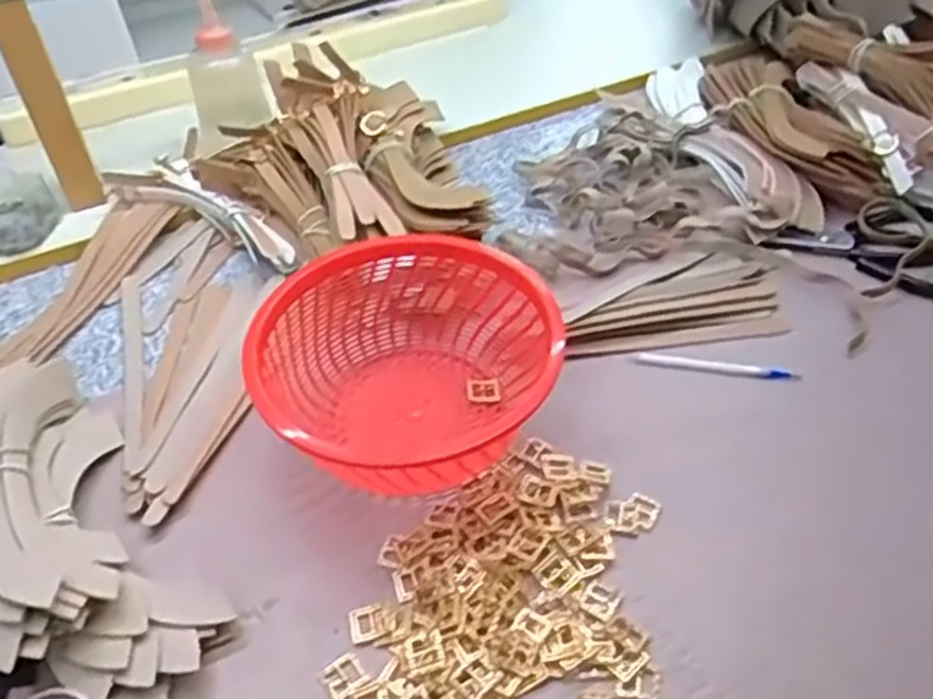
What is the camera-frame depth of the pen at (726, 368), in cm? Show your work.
Edges: (633, 357), (799, 378)
Real size across the view ≈ 11.4 cm
Size in the image = √((799 - 633)² + (378 - 357)²) = 167 px
Focal length ≈ 810 px
Distance = focal length × real size / size in the image = 810 × 11.4 / 167 = 55.3 cm
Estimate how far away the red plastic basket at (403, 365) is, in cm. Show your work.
Edges: (242, 365), (563, 365)
Real size across the view ≈ 20.3 cm
Size in the image = 563 - 242 = 321 px
Distance = focal length × real size / size in the image = 810 × 20.3 / 321 = 51.2 cm
